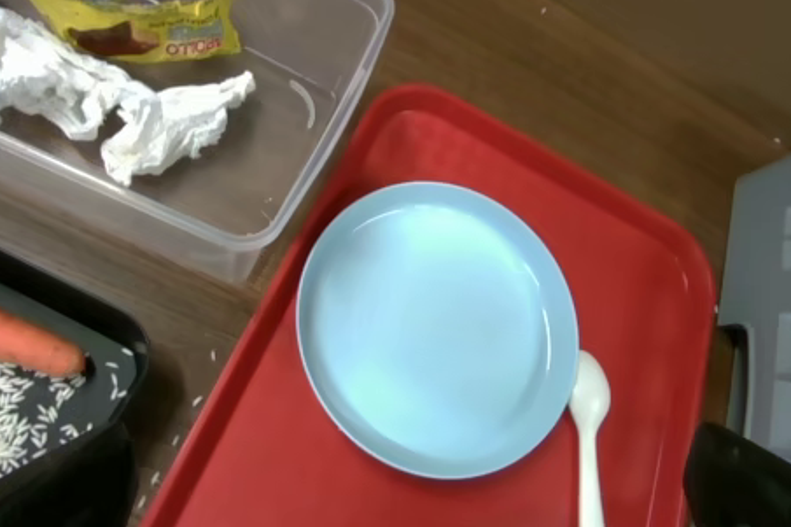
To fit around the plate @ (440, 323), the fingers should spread 18.2 cm.
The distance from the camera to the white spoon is 37.9 cm.
